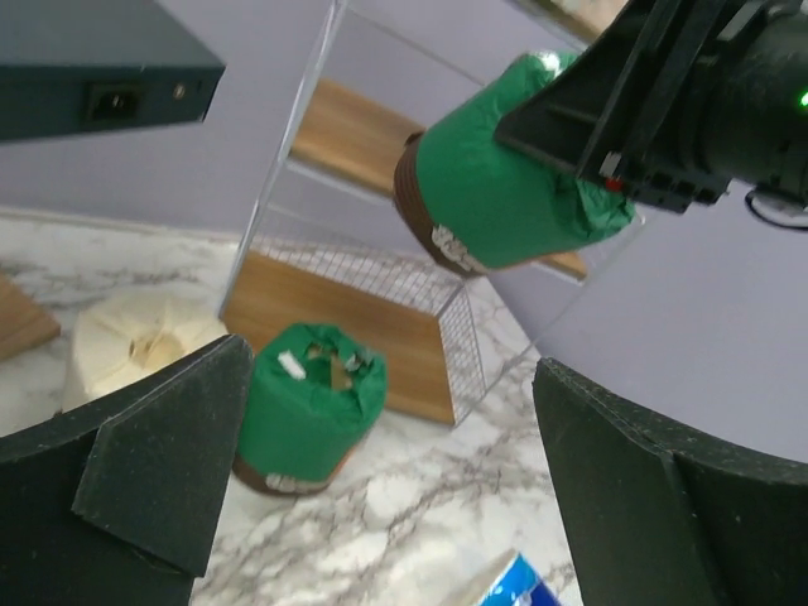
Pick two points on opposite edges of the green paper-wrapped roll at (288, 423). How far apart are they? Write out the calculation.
Physical span ≈ 14.2 cm
Edges: (251, 474), (352, 340)
Apparent span = sqrt((352 - 251)^2 + (474 - 340)^2) = 168 px
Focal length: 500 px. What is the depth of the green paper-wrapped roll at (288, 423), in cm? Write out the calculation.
Depth = focal length * physical span / apparent span = 500 * 14.2 / 168 = 42.3 cm
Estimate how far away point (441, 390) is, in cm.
62.4
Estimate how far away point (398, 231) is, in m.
0.808
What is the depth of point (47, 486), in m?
0.067
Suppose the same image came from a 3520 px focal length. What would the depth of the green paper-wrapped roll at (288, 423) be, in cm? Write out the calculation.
Depth = focal length * physical span / apparent span = 3520 * 14.2 / 168 = 297.5 cm
